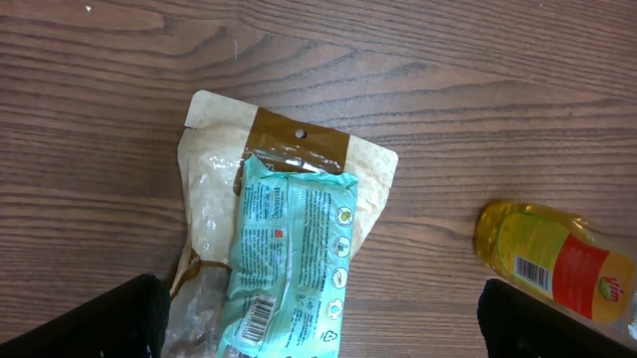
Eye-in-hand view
To narrow the gap between the yellow bottle seen at [540, 247] and the teal pouch by nudging only the teal pouch, which side of the teal pouch do you touch, right or left, in the camera's view?
=> left
After applying np.flipud to the image, which would appear higher, the yellow bottle seen at [540, 247] or the teal pouch?
=> the teal pouch
If a scanner swept across the photo starting from its left edge, which would it reach first, the teal pouch or the yellow bottle seen at [540, 247]?
=> the teal pouch
